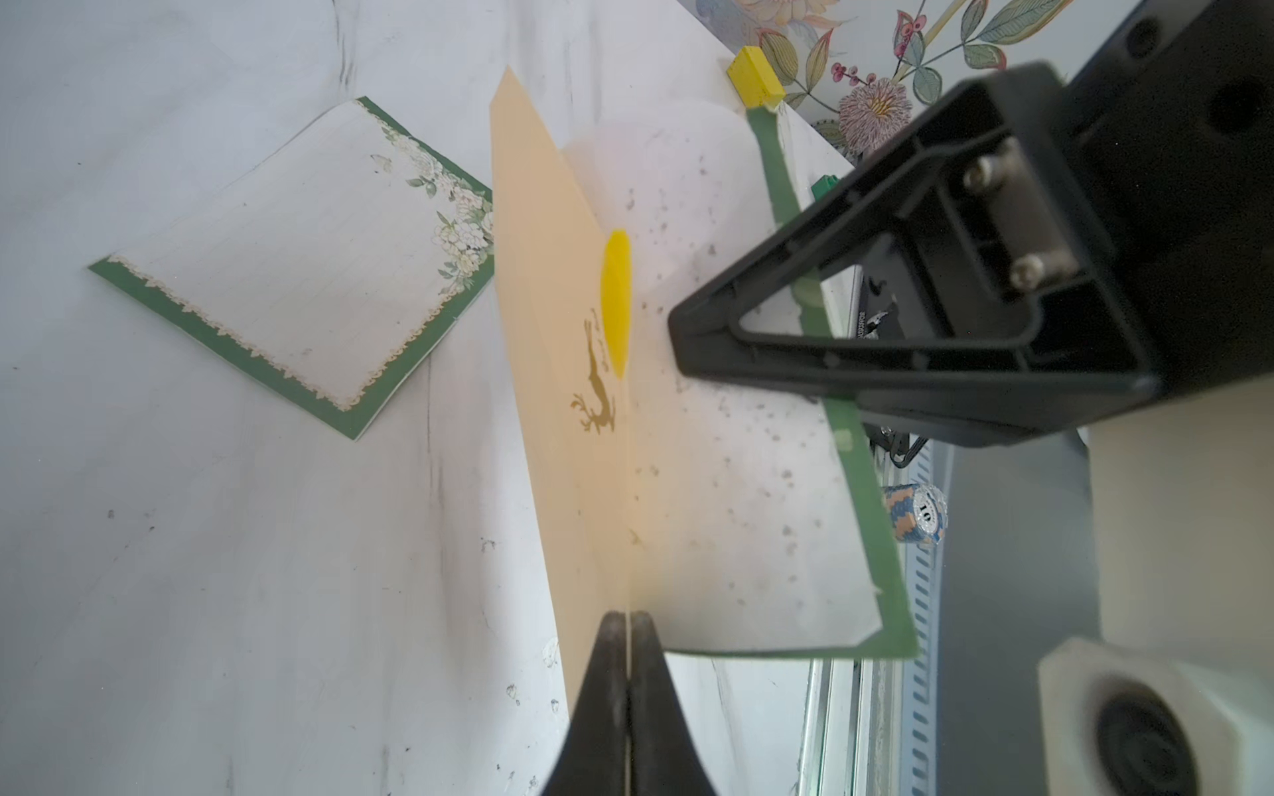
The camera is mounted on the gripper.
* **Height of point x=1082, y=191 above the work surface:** 24cm
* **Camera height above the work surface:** 25cm
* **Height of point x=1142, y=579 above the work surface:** 21cm
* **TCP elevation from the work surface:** 16cm
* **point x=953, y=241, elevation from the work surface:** 22cm
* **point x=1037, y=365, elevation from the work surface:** 22cm
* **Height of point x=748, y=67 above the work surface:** 2cm
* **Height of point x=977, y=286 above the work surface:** 22cm
